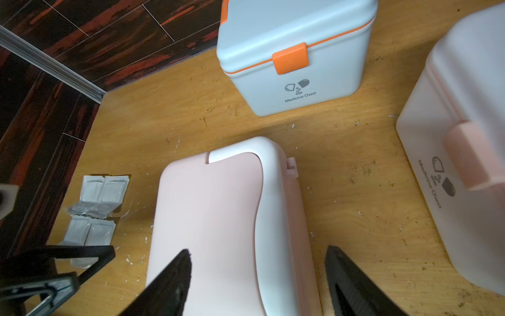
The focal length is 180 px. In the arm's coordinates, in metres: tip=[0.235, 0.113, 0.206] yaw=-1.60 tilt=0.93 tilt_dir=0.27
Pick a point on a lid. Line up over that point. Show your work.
Lid: pixel (263, 26)
Going straight down, the gripper lands at: (283, 251)
Error right in the image ≈ -0.008 m
Error up in the image ≈ 0.251 m
Image right, in the arm's axes = (cos(yaw), sin(yaw)) = (cos(-1.60), sin(-1.60)) = (-0.029, -1.000)
Image up, in the arm's axes = (-sin(yaw), cos(yaw)) = (1.000, -0.029)
Move = error right × image right + error up × image up = -0.008 × (-0.029, -1.000) + 0.251 × (1.000, -0.029) = (0.251, 0.001) m
New position = tip + move = (0.235, 0.113) + (0.251, 0.001) = (0.486, 0.114) m
Length of the move = √(0.251² + 0.001²) = 0.251 m
Lined up before the move (within 0.02 m)? 0.251 ≥ 0.02, so no
